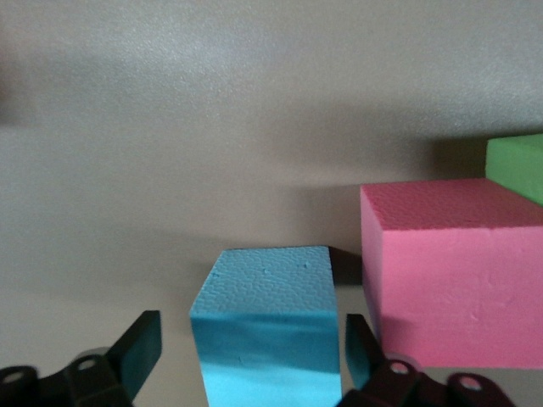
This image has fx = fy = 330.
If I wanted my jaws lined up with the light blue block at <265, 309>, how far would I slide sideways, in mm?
right 7
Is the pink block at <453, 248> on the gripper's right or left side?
right
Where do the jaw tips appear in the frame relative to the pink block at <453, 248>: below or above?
Below
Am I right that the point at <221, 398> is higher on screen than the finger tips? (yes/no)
No
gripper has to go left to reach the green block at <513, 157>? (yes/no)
No
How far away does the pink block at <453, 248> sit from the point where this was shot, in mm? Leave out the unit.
113
